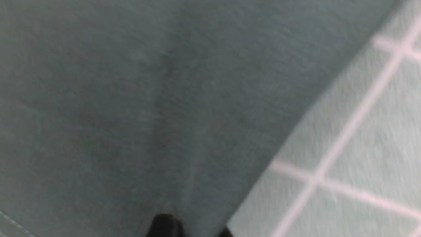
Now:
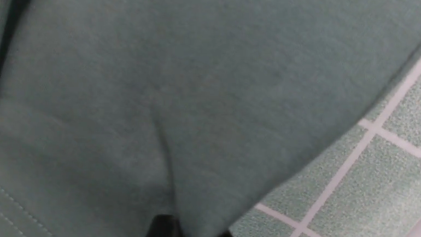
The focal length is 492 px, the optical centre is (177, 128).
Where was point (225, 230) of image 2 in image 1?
on the gripper
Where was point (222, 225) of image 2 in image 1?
on the gripper
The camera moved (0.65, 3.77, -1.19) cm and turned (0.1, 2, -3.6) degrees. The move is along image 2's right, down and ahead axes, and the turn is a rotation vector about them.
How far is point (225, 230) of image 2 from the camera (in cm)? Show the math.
In image 1: it moves with the camera, so can't triangulate
Depth by eye ≈ 10.5 cm
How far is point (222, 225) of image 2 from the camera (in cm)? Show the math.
In image 1: it moves with the camera, so can't triangulate
Depth by eye ≈ 10.7 cm
